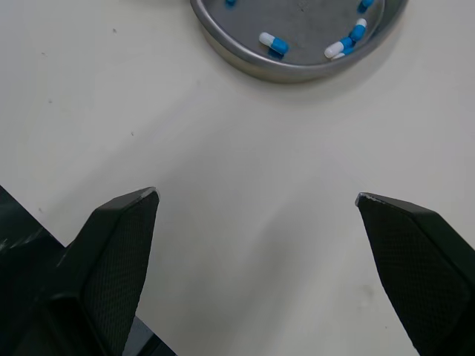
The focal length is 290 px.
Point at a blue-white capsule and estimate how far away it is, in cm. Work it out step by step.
Position in the image: (268, 40)
Edge pixels: (259, 35), (287, 50)
Apparent span = sqrt((287 - 259)^2 + (50 - 35)^2) = 32 px
Real span: about 2.1 cm
Depth = focal length * real span / apparent span = 290 * 2.1 / 32 = 19.0 cm
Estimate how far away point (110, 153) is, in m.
0.154
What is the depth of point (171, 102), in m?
0.168
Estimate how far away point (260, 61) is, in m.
0.166
